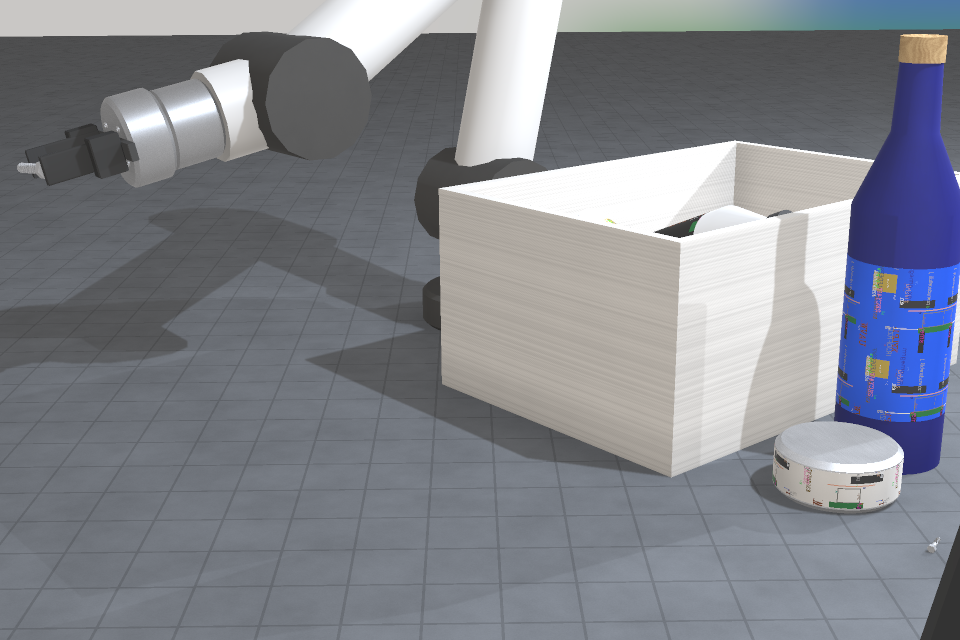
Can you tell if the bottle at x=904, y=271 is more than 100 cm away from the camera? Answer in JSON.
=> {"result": false}
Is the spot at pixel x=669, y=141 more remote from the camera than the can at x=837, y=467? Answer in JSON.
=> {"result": true}
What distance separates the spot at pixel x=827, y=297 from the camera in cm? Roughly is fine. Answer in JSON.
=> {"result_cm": 96}
